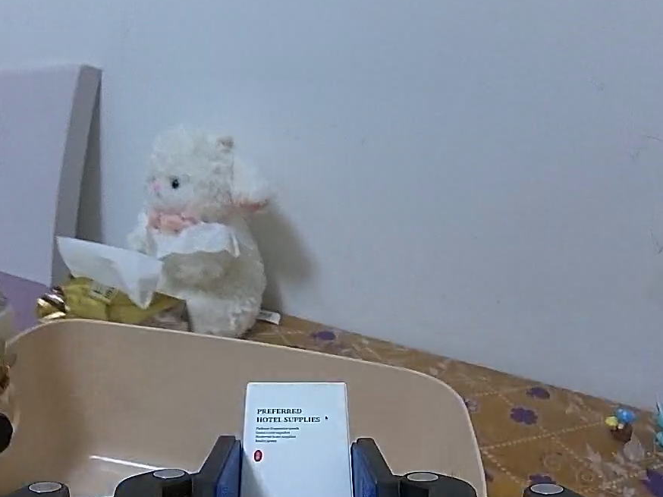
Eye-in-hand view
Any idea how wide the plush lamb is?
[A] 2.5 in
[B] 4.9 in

B

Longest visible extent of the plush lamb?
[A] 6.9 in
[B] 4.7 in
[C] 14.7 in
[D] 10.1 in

A

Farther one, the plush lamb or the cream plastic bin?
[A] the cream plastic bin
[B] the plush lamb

B

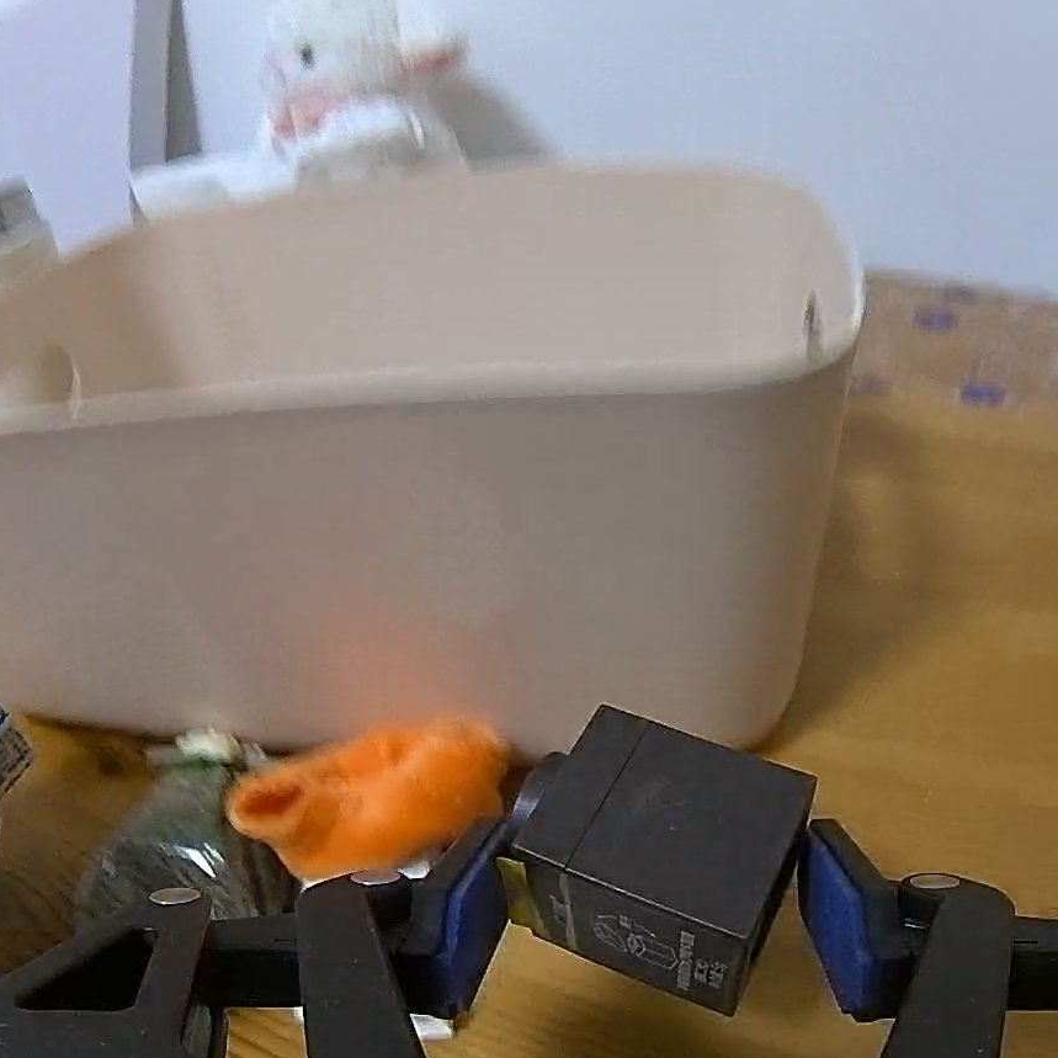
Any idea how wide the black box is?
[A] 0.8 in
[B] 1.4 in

B

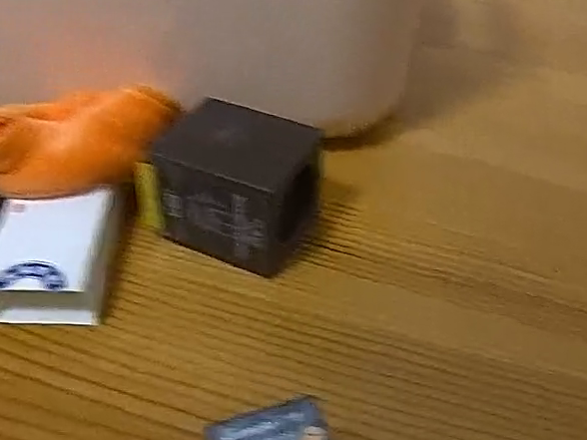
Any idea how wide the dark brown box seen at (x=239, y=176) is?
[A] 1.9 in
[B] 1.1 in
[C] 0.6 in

A

